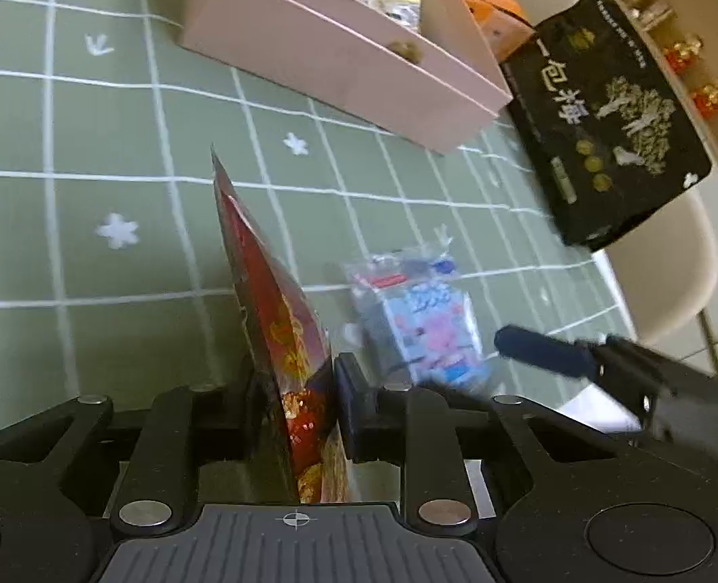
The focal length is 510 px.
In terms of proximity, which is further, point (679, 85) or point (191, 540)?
point (679, 85)

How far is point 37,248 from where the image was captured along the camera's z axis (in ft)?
0.460

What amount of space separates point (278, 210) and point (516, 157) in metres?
0.302

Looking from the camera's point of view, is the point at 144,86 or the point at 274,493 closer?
the point at 274,493

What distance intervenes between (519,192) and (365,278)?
226mm

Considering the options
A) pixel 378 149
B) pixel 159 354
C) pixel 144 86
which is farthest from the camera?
pixel 378 149

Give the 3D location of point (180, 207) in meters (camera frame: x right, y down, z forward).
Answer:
(-0.069, -0.032, 0.185)

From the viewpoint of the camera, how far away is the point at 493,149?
0.405m

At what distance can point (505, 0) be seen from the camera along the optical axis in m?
0.421

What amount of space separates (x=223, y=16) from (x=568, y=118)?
359 millimetres

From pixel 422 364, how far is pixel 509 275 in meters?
0.142

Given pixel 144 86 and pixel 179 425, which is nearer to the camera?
pixel 179 425

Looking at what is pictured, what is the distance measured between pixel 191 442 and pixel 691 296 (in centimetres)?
80.4

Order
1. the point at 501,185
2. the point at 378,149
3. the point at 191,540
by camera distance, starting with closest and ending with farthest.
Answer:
the point at 191,540, the point at 378,149, the point at 501,185

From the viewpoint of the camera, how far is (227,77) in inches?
9.08

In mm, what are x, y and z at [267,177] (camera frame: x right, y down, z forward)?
(-41, -51, 223)

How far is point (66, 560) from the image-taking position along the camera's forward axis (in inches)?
1.85

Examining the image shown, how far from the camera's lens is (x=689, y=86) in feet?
3.721

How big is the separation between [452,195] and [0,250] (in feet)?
0.875

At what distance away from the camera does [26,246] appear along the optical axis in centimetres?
13.8

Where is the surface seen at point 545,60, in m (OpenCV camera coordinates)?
(0.200, -0.232, 0.462)

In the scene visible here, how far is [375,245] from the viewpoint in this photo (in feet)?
0.833

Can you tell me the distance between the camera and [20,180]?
14.3cm
